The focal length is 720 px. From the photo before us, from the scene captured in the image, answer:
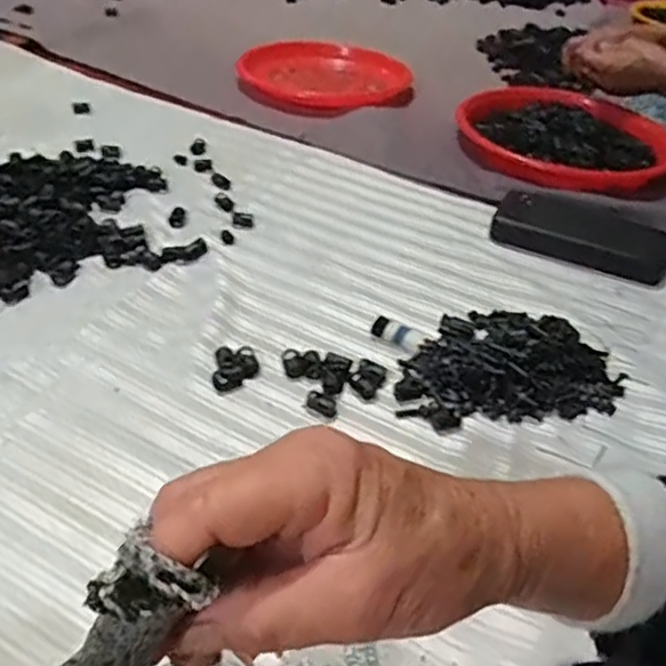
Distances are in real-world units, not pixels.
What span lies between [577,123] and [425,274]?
11.08 inches

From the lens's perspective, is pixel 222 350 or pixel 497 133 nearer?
pixel 222 350

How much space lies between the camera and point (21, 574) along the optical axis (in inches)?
14.39

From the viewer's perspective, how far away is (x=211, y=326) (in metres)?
0.516

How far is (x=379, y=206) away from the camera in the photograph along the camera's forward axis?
668mm

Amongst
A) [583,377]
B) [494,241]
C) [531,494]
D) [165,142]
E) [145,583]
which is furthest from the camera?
[165,142]

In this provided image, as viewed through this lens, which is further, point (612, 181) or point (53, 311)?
point (612, 181)

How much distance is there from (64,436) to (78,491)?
0.134ft

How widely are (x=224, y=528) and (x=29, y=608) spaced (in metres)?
0.201

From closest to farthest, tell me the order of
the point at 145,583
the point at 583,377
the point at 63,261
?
the point at 145,583
the point at 583,377
the point at 63,261

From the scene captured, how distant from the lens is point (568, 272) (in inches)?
23.09

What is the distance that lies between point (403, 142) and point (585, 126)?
0.623 feet

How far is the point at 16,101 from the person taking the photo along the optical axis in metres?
0.777

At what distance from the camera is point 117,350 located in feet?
1.617

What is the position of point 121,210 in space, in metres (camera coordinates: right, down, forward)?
(-0.184, -0.106, 0.627)

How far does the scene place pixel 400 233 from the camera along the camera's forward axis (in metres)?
0.636

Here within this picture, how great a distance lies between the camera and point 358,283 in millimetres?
576

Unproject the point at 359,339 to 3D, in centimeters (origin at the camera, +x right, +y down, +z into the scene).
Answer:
(1.9, 0.5, 52.0)

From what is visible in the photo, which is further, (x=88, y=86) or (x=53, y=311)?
(x=88, y=86)

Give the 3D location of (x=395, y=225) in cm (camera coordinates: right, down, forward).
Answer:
(5.7, -9.7, 64.4)

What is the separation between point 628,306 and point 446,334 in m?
0.153

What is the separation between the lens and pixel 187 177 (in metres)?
0.677

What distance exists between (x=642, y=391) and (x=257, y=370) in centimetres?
26.1
